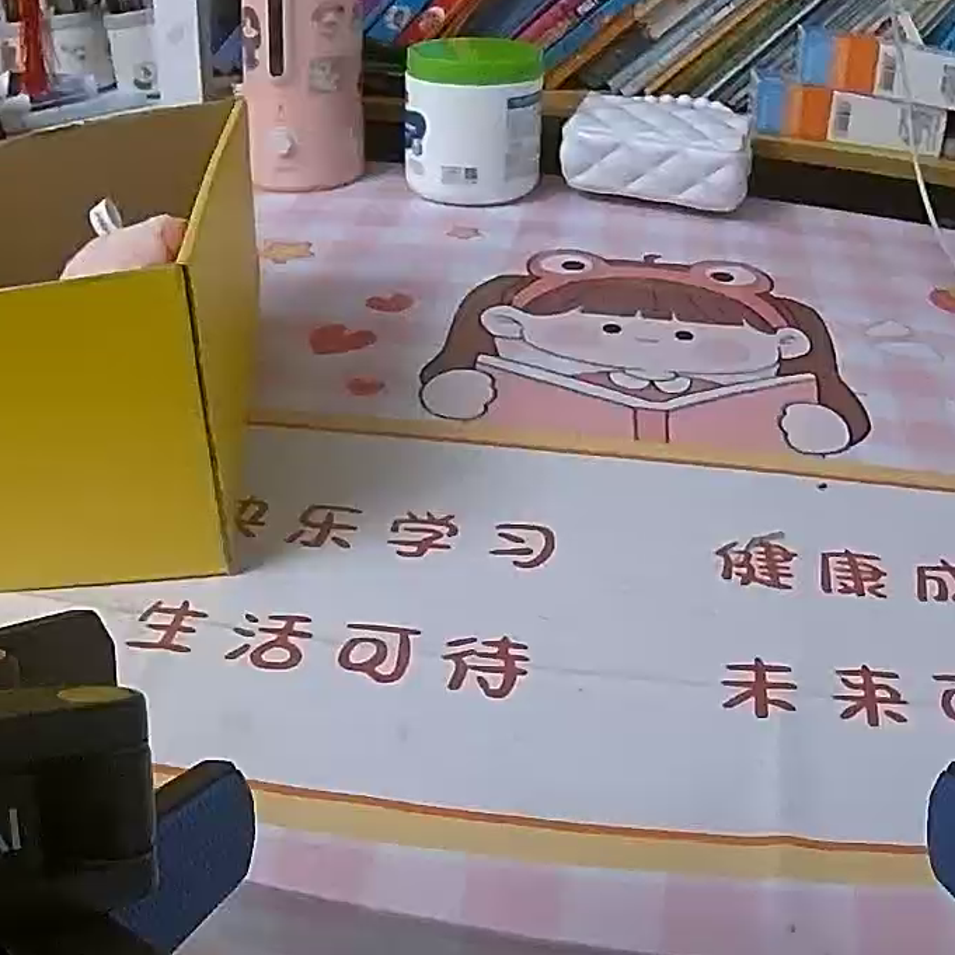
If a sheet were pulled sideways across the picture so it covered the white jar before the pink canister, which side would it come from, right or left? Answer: right
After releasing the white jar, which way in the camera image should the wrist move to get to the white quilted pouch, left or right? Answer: right
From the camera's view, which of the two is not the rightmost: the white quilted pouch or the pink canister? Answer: the pink canister
